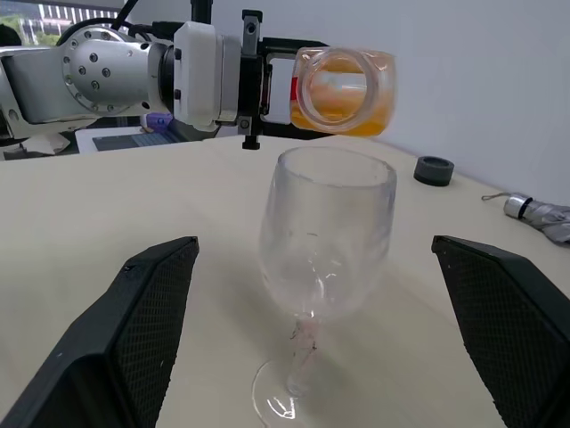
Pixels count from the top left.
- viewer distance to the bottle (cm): 19.7
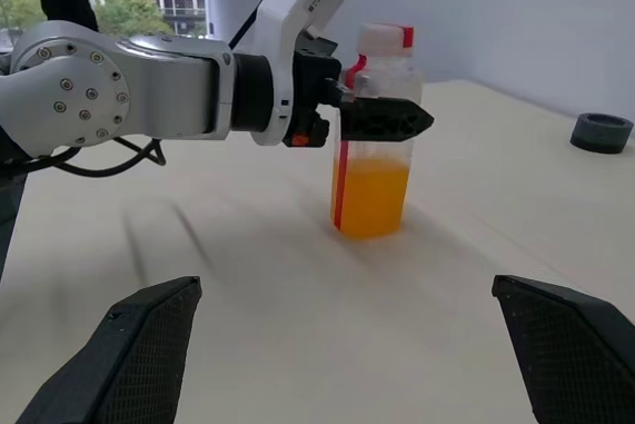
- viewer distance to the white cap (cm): 30.0
